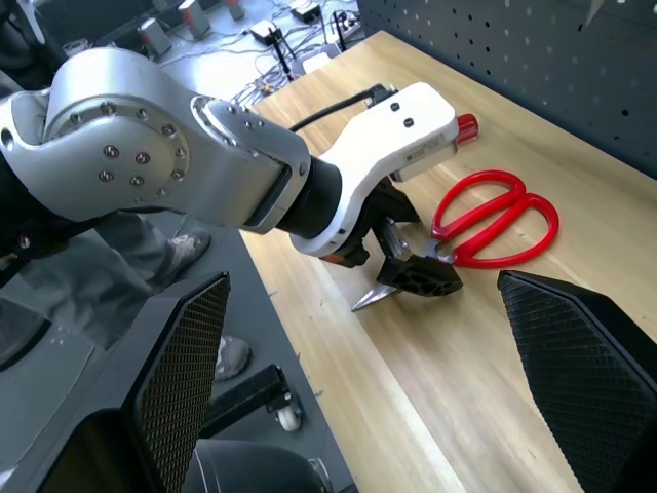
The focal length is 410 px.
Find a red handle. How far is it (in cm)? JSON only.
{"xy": [443, 233], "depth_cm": 31.3}
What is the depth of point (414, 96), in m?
0.232
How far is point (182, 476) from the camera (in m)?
0.072
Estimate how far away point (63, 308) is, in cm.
86.0
